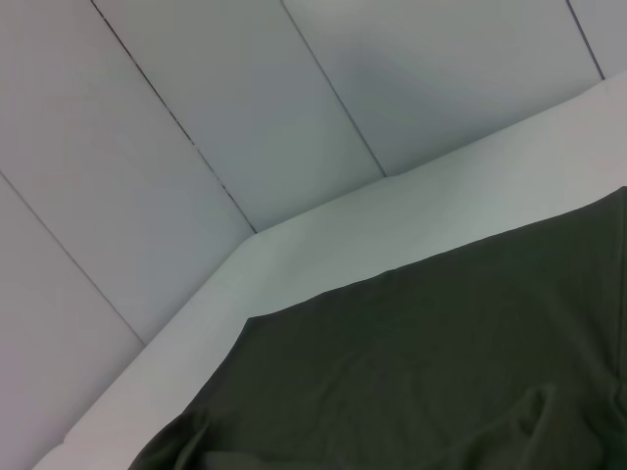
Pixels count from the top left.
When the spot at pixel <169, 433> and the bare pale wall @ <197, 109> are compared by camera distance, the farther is the bare pale wall @ <197, 109>.
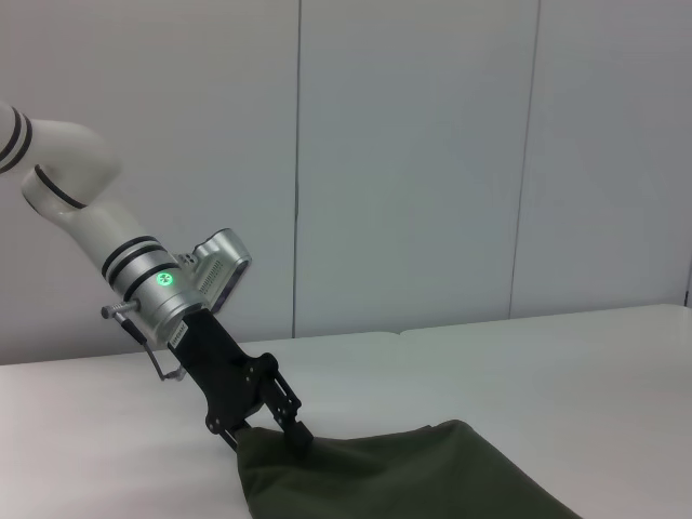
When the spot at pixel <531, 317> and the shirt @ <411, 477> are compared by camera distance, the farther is the spot at pixel <531, 317>.
